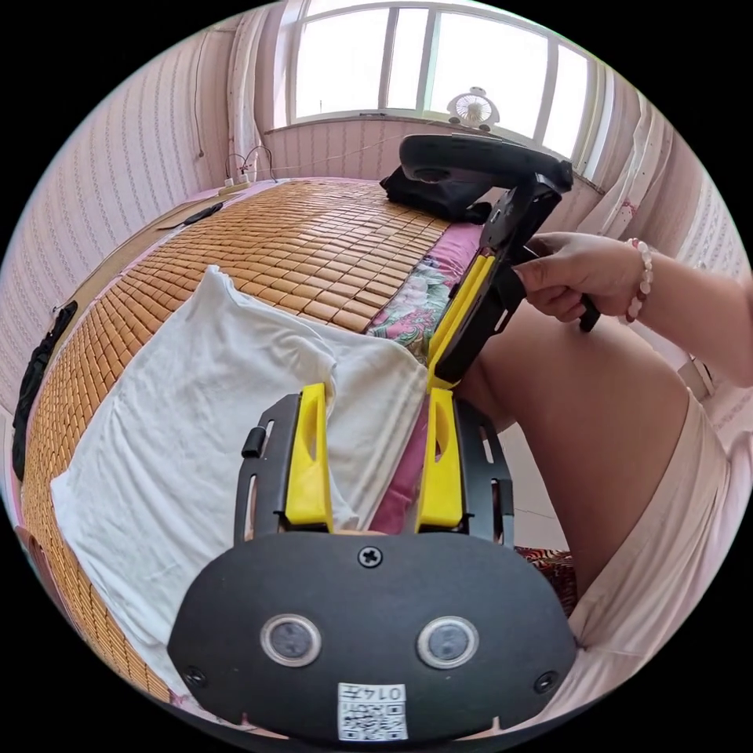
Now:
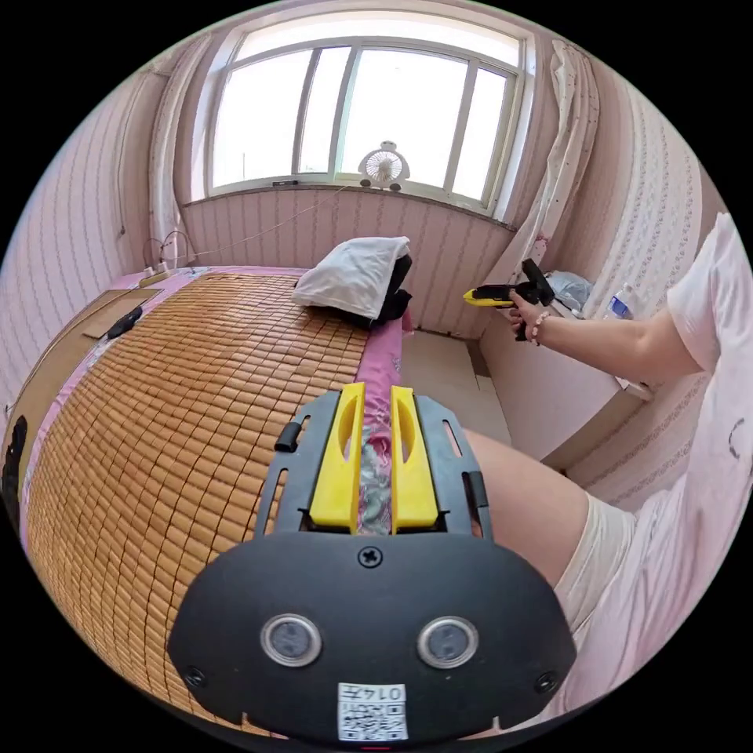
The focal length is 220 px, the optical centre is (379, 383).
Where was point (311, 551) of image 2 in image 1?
on the gripper
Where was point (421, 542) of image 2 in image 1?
on the gripper
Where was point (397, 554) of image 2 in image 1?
on the gripper
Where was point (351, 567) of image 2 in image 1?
on the gripper
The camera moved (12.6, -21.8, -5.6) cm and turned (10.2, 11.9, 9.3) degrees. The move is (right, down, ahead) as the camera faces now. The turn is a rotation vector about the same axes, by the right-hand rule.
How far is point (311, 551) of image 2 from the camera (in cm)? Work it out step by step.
Same point in image 1: it moves with the camera, so can't triangulate
Depth: about 4.5 cm
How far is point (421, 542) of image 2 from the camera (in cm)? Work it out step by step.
Same point in image 1: it moves with the camera, so can't triangulate
Depth: about 4.7 cm
